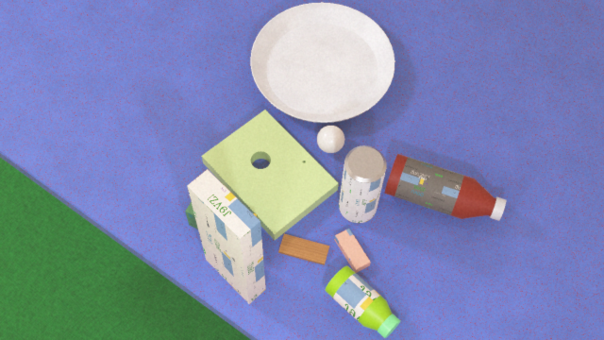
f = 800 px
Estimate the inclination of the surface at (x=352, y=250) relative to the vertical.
About 89°

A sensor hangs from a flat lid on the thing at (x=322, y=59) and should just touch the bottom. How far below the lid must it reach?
About 2.3 cm

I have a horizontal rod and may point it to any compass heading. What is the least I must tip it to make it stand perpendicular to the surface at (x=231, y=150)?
About 90°

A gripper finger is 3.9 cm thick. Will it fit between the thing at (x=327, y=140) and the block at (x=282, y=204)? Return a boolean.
False

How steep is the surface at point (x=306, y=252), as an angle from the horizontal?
About 1°

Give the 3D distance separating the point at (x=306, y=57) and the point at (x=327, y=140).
About 16.9 cm

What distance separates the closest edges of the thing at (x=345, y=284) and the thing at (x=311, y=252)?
About 2.9 cm

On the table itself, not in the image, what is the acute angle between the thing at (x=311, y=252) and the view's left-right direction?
About 16°

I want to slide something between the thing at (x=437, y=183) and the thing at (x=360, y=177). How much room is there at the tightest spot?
About 1.1 cm

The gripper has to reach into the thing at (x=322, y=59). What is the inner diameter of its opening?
About 21.4 cm

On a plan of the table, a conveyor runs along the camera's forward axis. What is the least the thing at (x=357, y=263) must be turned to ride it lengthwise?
About 31°

